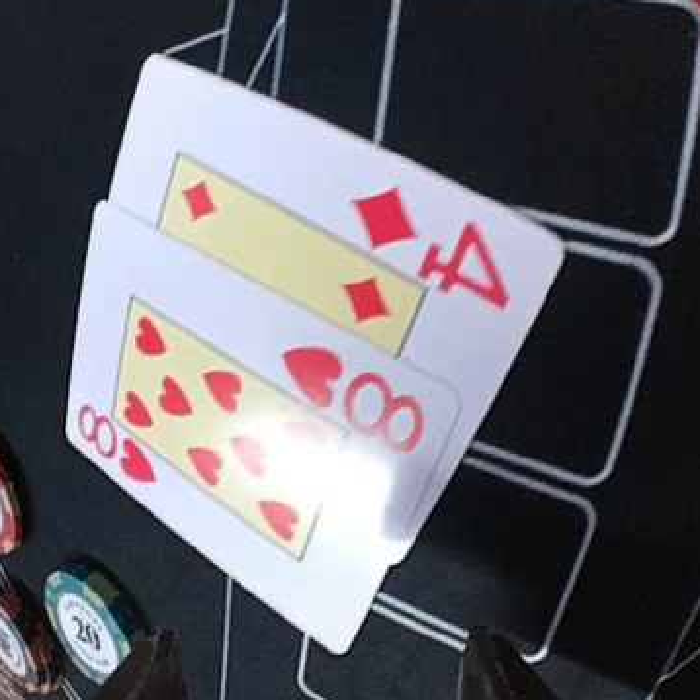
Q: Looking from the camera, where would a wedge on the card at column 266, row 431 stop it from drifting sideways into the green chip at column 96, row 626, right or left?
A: Left
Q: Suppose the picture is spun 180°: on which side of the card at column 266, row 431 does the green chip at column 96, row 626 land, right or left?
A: Right
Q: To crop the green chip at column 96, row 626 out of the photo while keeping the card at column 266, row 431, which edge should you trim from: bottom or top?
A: Bottom
